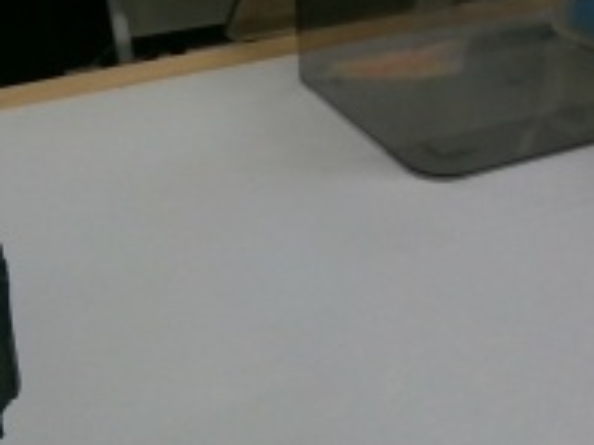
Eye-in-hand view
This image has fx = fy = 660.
what is distance of the spot at (138, 38) to the camera
No need to be exact.
Approx. 69 inches.
what is distance of the spot at (117, 425) to the camera
No need to be exact.
Approx. 8 inches.
what is distance of the spot at (440, 291) to the camera
No need to be exact.
Approx. 10 inches.
what is distance of the spot at (275, 333) to the camera
No need to be exact.
Approx. 9 inches.
what is distance of the spot at (357, 284) to the camera
No need to be exact.
Approx. 10 inches.
what is distance of the spot at (71, 163) to the camera
No need to be exact.
Approx. 14 inches.
From where this photo was taken, how far away is the spot at (339, 260)? No need to be exact.
Approx. 11 inches.
